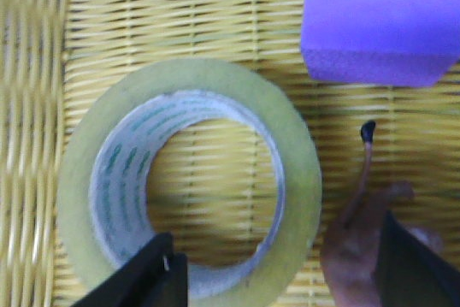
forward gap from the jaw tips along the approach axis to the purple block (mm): 71
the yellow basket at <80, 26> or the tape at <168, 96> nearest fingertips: tape
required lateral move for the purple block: right
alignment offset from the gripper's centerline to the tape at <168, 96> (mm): 48 to the left; 27 up
